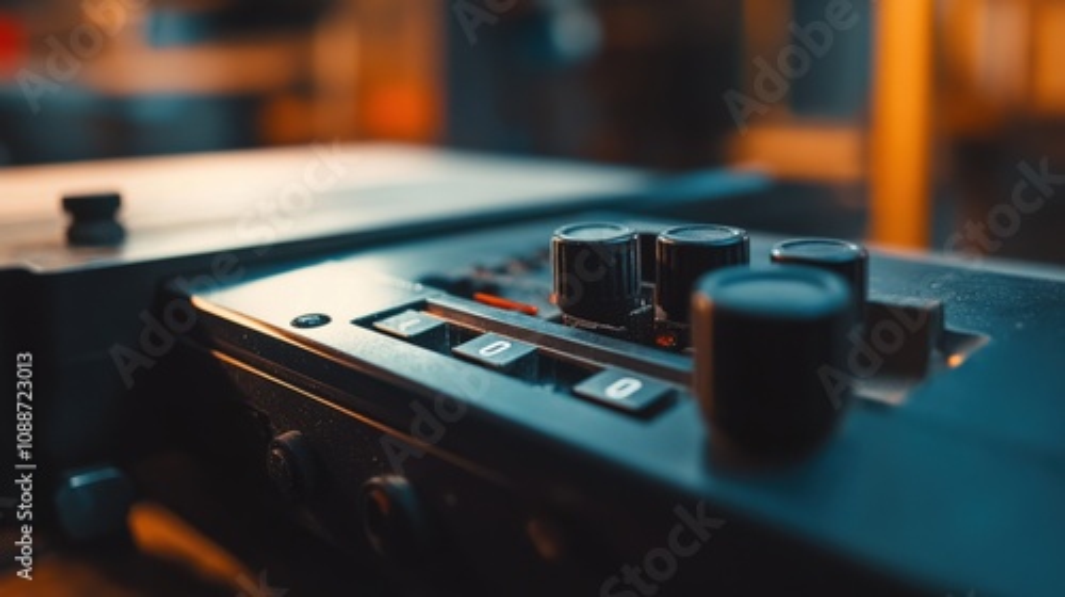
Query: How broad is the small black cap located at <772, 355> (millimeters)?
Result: About 18 millimeters
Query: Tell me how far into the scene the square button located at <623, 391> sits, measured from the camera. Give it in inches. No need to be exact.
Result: About 8 inches
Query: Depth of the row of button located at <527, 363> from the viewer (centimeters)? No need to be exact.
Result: About 22 centimeters
